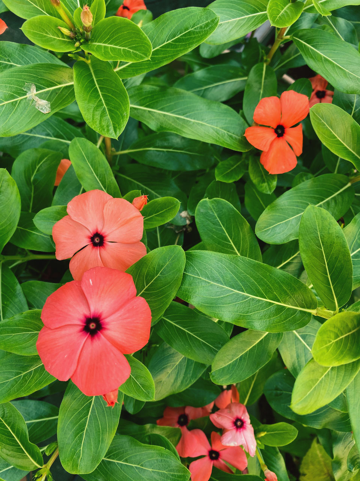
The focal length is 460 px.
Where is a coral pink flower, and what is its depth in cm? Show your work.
Location: (94, 330)
Edge pixels: (73, 381), (119, 271)
Size in pixels = sqrt((119 - 73)^2 + (381 - 271)^2) = 119 px
Real size: about 4.1 cm
Depth = focal length * real size / size in pixels = 460 * 4.1 / 119 = 15.8 cm
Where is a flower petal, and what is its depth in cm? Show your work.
Location: (99, 367)
Edge pixels: (95, 395), (100, 331)
Size in pixels = sqrt((100 - 95)^2 + (395 - 331)^2) = 64 px
Real size: about 2.2 cm
Depth = focal length * real size / size in pixels = 460 * 2.2 / 64 = 15.8 cm
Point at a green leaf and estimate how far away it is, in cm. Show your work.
Location: (246, 292)
Edge pixels: (184, 273), (314, 313)
Size in pixels = sqrt((314 - 184)^2 + (313 - 273)^2) = 136 px
Real size: about 5.3 cm
Depth = focal length * real size / size in pixels = 460 * 5.3 / 136 = 17.9 cm
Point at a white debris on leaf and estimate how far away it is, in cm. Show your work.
Location: (36, 99)
Edge pixels: (25, 84), (48, 113)
Size in pixels = sqrt((48 - 25)^2 + (113 - 84)^2) = 37 px
Real size: about 1.6 cm
Depth = focal length * real size / size in pixels = 460 * 1.6 / 37 = 19.9 cm
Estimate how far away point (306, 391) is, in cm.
16.3
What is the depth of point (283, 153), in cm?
22.3
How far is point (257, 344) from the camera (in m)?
0.209
